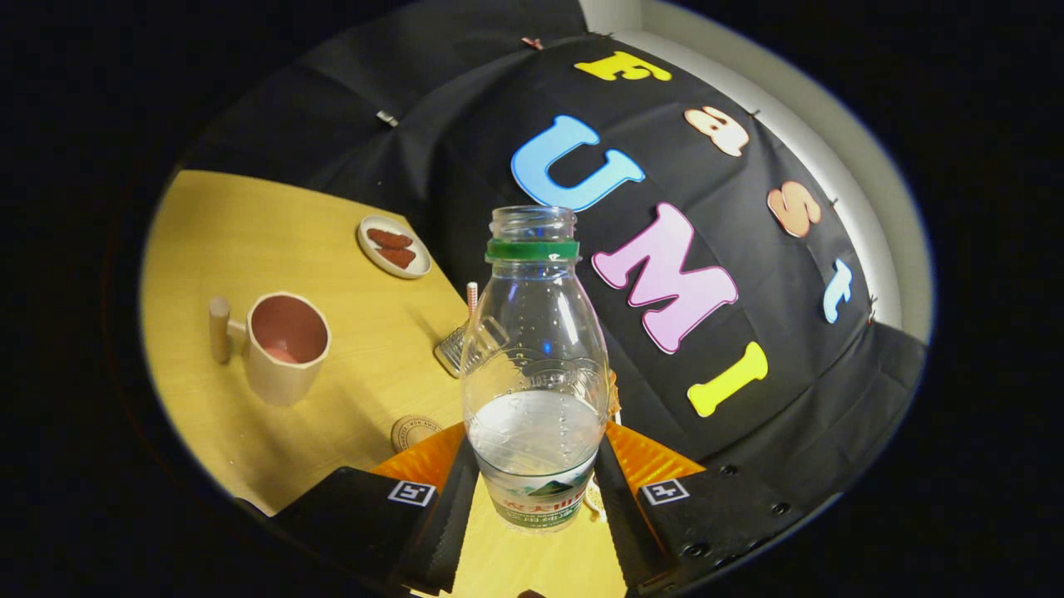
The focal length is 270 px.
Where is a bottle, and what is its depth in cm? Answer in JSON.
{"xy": [536, 365], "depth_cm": 9.2}
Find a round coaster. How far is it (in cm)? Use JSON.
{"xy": [414, 432], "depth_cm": 26.6}
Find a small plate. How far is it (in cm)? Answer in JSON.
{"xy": [393, 247], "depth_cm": 55.3}
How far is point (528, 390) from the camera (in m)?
0.093
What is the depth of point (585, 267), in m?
0.666
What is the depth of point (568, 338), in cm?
9.3
